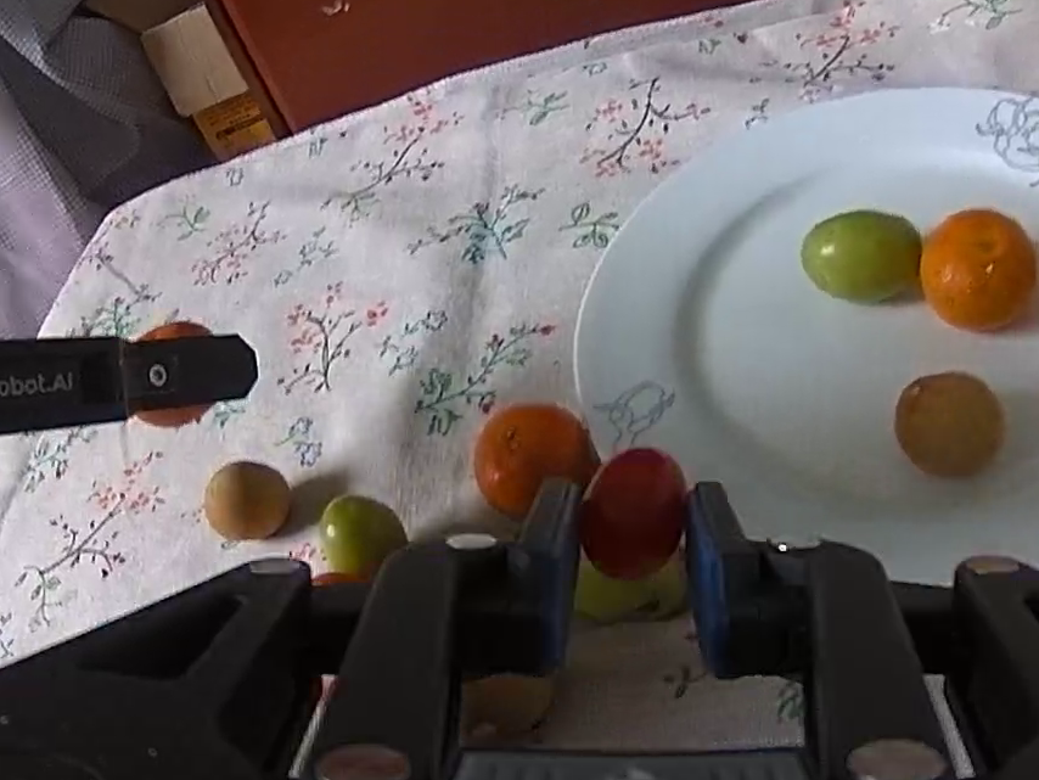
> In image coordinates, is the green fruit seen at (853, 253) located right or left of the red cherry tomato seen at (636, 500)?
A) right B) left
A) right
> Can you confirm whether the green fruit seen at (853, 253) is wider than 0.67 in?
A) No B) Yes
B) Yes
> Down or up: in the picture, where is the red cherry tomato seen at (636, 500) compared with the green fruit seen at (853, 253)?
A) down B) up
A) down
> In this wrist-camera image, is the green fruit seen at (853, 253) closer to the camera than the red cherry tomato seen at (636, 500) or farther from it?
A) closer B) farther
B) farther
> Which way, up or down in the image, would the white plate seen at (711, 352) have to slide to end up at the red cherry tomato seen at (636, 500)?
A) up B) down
B) down
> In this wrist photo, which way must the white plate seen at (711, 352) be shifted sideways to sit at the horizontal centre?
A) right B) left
B) left
